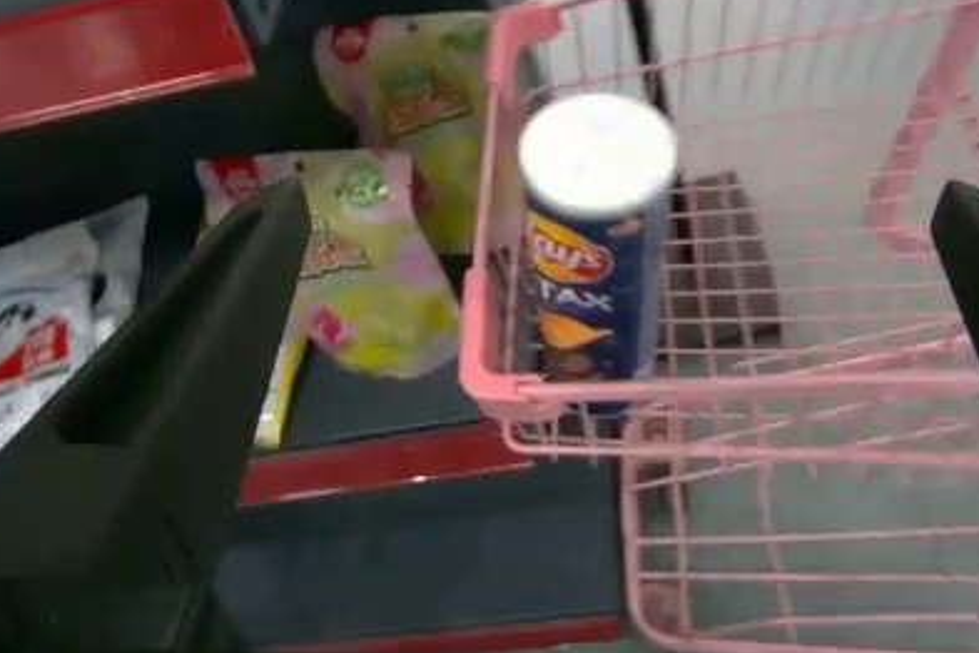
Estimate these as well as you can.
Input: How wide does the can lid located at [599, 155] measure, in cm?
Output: Approximately 6.8 cm
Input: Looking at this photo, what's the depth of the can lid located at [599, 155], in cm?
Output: Approximately 36.3 cm
